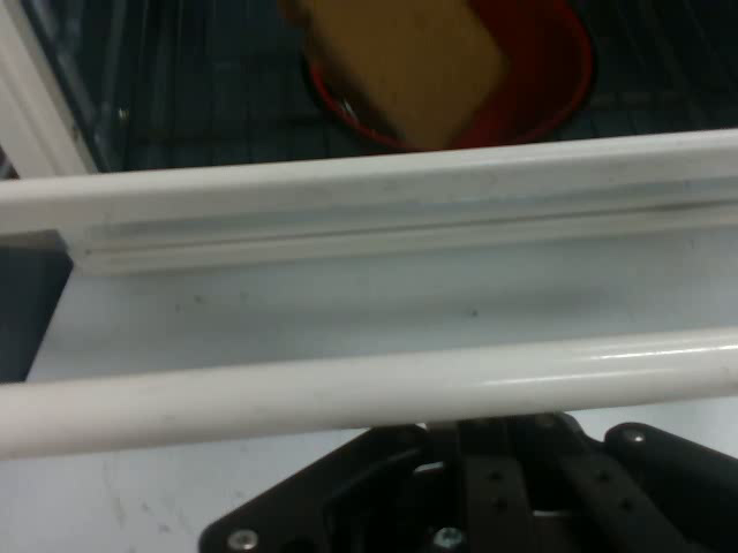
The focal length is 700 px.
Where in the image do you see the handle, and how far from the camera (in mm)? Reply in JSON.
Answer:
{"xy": [369, 398], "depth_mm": 129}

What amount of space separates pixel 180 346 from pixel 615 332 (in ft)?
0.83

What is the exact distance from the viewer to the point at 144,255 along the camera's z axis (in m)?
0.44

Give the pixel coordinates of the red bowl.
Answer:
(554,86)

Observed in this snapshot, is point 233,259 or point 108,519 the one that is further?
point 233,259

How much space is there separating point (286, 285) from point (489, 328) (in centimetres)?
12.7

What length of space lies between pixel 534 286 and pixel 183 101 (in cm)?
29.3

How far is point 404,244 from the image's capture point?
444 millimetres

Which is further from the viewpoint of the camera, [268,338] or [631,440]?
[268,338]

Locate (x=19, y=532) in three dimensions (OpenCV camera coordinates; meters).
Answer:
(-0.177, 0.130, 0.355)

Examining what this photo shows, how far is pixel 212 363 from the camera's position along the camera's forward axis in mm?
403

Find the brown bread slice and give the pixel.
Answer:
(404, 59)

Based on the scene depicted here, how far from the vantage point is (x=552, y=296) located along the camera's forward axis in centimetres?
42.5

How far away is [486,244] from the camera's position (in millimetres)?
446

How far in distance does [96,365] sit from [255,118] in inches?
8.51

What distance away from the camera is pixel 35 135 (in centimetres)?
36.8

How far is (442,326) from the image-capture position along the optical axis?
41.4 cm

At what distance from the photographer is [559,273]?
0.43m

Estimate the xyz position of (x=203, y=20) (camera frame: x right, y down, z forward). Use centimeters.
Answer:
(-13.6, -21.0, 57.5)
